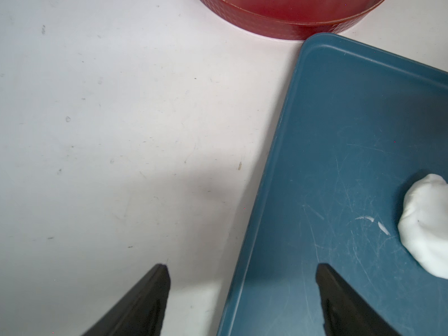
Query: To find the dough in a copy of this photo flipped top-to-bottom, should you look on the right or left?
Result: right
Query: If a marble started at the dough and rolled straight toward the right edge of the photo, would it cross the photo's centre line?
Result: no
